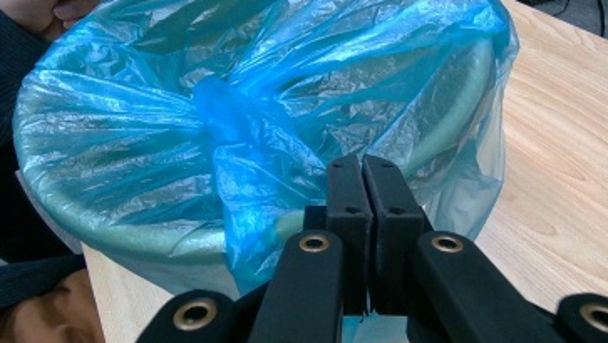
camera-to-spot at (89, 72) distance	18 cm
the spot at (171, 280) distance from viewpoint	13 cm
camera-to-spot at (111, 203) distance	12 cm
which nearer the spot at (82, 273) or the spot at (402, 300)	the spot at (402, 300)
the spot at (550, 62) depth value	40 cm
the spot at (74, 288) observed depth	42 cm
